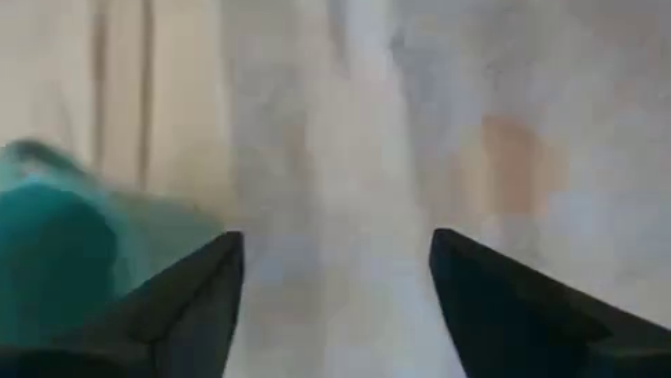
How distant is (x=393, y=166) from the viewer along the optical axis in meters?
0.194

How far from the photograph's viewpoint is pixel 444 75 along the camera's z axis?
0.195 m

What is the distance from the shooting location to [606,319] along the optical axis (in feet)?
0.224

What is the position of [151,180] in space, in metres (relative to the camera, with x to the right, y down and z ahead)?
(-0.088, -0.004, 0.209)

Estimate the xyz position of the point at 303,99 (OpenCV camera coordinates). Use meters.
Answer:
(-0.015, -0.041, 0.204)

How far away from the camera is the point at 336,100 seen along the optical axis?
20.1 cm

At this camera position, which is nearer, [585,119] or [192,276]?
[192,276]

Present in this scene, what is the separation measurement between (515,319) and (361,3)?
167 mm

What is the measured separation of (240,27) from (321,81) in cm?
5.0

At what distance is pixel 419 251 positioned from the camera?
7.41 inches

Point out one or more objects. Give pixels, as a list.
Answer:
- green mug (28, 259)

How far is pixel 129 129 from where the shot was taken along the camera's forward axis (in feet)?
0.700

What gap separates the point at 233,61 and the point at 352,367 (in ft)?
0.481

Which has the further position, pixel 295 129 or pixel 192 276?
pixel 295 129

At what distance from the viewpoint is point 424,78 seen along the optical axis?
0.196 meters

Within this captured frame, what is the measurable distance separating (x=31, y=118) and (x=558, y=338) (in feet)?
0.827

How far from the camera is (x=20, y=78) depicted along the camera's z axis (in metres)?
0.225
